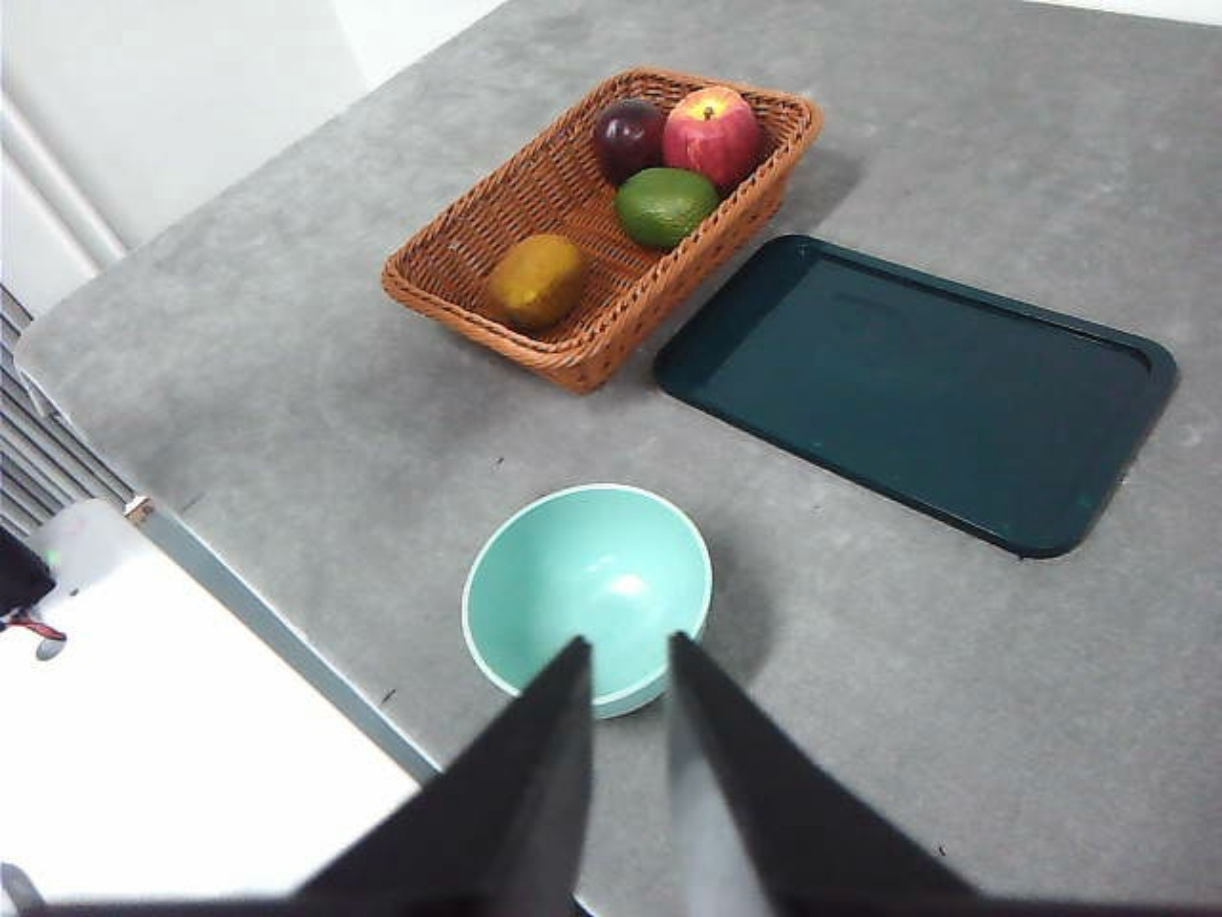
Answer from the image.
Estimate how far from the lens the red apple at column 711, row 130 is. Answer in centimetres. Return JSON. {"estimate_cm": 58.5}
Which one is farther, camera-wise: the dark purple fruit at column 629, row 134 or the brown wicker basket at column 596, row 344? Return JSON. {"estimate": "dark purple fruit"}
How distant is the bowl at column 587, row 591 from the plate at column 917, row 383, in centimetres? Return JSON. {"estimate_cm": 22.8}
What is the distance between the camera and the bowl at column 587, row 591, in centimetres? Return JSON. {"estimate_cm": 45.2}
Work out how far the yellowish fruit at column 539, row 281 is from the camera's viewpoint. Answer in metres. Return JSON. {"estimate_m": 0.557}
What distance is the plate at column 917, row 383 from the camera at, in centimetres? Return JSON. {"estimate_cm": 50.4}
